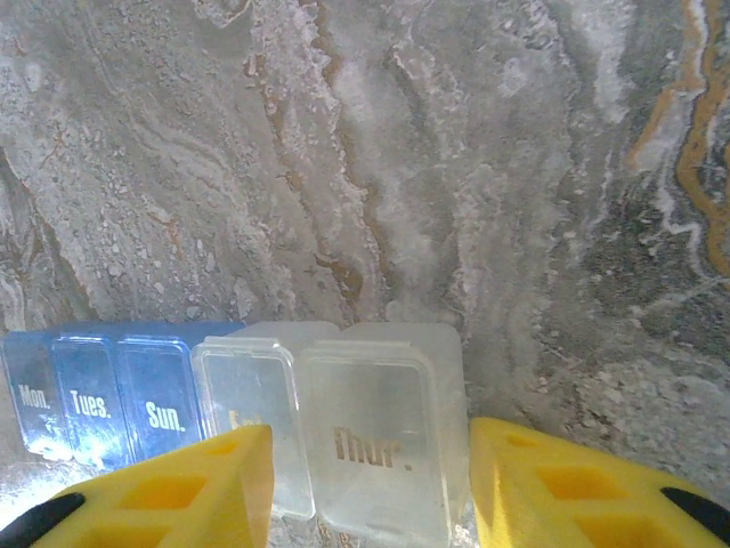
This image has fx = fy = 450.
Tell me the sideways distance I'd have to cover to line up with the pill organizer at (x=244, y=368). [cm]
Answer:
2.6 left
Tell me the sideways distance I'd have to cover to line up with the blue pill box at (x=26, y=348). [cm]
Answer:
9.9 left
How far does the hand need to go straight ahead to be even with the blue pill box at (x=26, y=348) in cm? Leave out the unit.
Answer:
3.7
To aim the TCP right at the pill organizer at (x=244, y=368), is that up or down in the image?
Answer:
up
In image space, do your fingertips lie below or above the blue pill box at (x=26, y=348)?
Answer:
below
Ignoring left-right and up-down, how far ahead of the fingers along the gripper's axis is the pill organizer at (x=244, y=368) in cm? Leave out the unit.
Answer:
0.6
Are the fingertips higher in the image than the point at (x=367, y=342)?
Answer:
no
